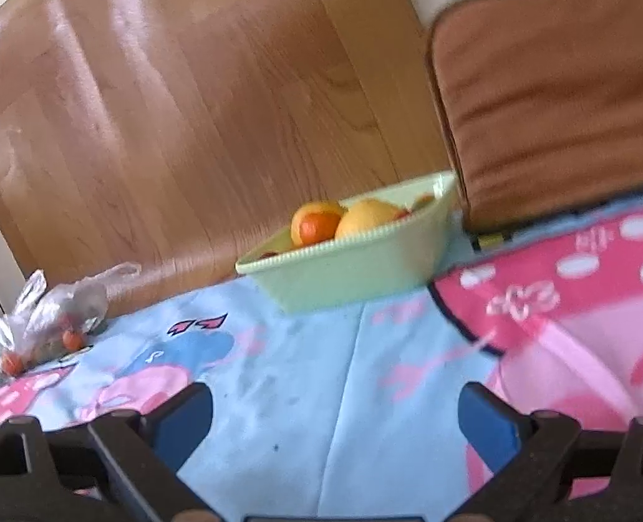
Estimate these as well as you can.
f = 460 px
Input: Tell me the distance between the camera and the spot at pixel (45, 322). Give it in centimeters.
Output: 54.7
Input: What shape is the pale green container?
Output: It is a roughly rectangular basin with sides that slope outward toward the rim.
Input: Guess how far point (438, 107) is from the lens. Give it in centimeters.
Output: 48.8
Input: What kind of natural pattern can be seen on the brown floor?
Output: Woodgrain
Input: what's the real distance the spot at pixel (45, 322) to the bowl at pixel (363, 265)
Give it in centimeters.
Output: 46.8
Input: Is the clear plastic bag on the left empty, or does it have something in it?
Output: It has something in it
